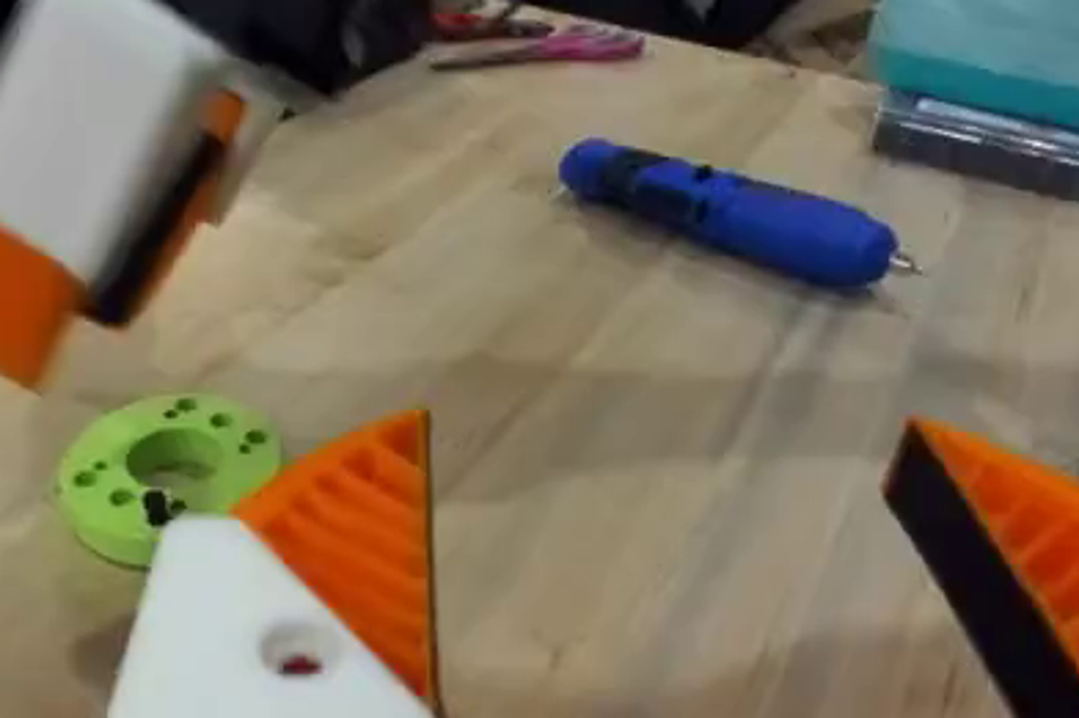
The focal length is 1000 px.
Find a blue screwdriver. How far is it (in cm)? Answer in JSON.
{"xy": [777, 224], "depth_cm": 57.1}
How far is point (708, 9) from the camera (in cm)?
173.6
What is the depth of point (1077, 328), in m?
0.562
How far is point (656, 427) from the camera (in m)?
0.471
